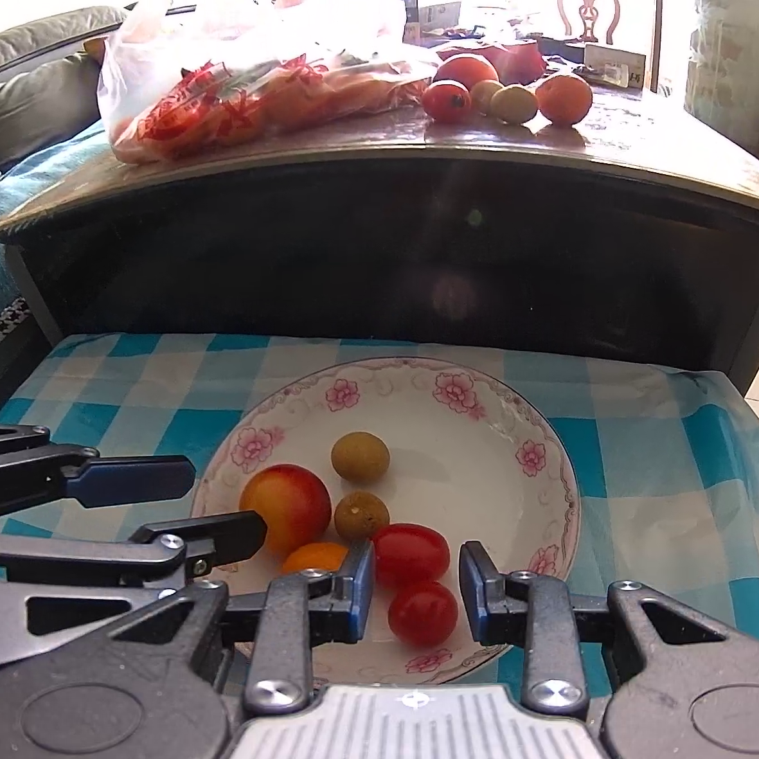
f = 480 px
If someone said the tomato at 422,612 is to the right of the small orange fruit at 565,96 in this photo, would they be right? Answer: No
Is it wrong to say the small orange fruit at 565,96 isn't to the right of the tomato at 422,612? Answer: Yes
If the blue checked cloth at 672,459 slid sideways at a constant speed, which way, left or right, would get it out of the photo later? Answer: Left
If the wrist turned the camera toward the blue checked cloth at 672,459, would it be turning left or right? Answer: Right
